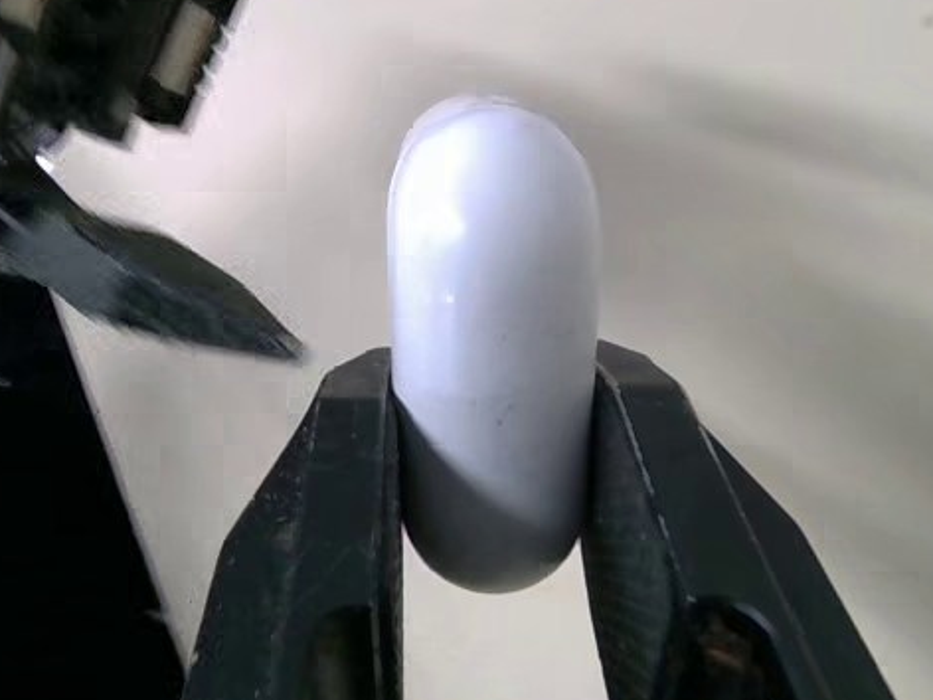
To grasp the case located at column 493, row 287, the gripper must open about 2.0 cm.
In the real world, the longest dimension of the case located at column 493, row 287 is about 4.9 cm.
